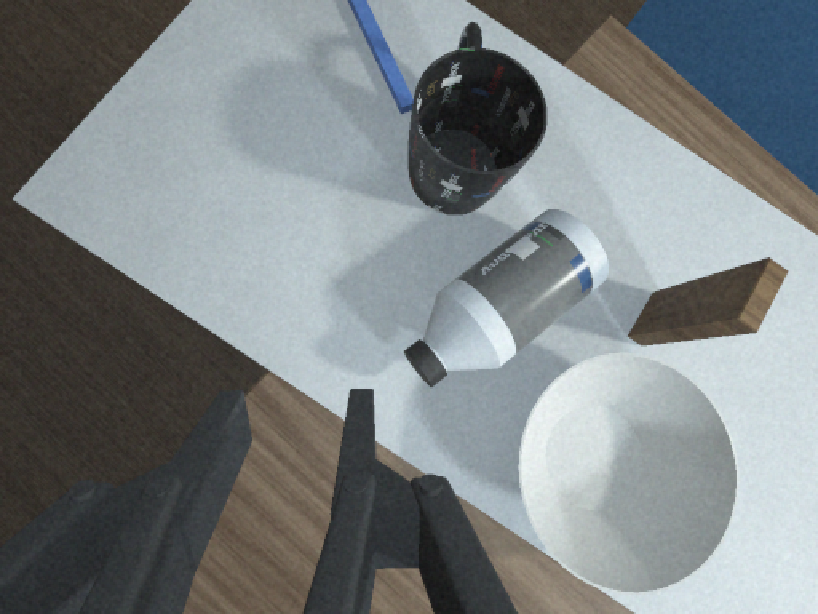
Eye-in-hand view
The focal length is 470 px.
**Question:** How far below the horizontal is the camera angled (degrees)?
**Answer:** 79°

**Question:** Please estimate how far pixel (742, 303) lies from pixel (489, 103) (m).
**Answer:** 0.203m

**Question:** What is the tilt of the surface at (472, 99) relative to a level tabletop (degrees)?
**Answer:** 86°

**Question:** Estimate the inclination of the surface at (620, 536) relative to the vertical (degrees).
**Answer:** 41°

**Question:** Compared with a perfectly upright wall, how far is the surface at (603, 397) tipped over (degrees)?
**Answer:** 43°

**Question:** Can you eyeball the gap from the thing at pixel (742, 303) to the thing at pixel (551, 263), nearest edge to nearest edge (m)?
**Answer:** 0.049m

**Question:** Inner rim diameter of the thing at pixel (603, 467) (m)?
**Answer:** 0.143m

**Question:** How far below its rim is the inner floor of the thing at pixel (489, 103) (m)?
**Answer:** 0.081m

